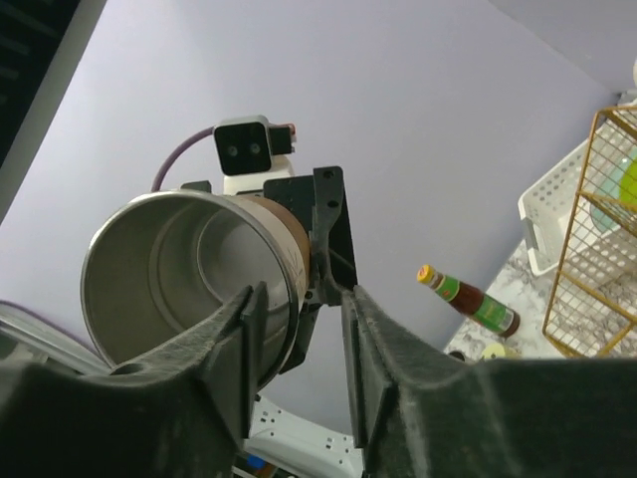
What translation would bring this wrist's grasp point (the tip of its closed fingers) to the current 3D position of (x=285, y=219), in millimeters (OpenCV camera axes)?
(-10, -29, 25)

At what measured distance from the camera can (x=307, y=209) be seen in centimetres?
28.2

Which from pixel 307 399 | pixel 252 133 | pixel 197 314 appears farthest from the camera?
pixel 307 399

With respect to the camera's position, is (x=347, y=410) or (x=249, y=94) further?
(x=347, y=410)

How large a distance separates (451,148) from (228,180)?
1.972 ft

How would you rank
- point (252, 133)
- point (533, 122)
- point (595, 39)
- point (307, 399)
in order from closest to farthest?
point (252, 133) < point (595, 39) < point (533, 122) < point (307, 399)

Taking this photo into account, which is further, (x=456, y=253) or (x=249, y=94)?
(x=456, y=253)

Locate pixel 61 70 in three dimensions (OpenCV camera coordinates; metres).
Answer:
(-1.538, -1.014, 2.276)

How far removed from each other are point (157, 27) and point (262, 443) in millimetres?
740

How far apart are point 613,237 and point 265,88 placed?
2.027 feet

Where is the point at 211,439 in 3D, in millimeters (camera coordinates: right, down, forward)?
(-22, 39, 76)

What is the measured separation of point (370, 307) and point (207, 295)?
0.103m

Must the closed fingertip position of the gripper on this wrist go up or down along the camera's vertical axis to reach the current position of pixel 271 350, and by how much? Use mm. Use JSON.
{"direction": "down", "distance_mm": 23}

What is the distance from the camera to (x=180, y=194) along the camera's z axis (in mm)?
135

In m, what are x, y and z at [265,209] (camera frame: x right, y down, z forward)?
(-0.023, -0.013, 0.160)

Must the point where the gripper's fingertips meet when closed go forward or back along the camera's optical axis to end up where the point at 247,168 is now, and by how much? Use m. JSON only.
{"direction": "forward", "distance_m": 0.161}

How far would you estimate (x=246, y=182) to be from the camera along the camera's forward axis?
308mm

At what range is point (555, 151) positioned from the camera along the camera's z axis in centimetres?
79.9

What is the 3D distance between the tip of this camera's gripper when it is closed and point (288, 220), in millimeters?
42

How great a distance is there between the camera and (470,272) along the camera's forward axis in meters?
0.850

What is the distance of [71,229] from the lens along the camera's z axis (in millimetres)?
795

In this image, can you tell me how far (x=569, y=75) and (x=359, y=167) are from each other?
0.456 meters

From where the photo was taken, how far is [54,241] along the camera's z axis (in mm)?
798

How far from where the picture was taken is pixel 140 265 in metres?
0.163

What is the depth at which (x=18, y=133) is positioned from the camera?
90.43 inches

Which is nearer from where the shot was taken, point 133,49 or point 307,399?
point 133,49

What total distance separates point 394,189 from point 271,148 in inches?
20.95
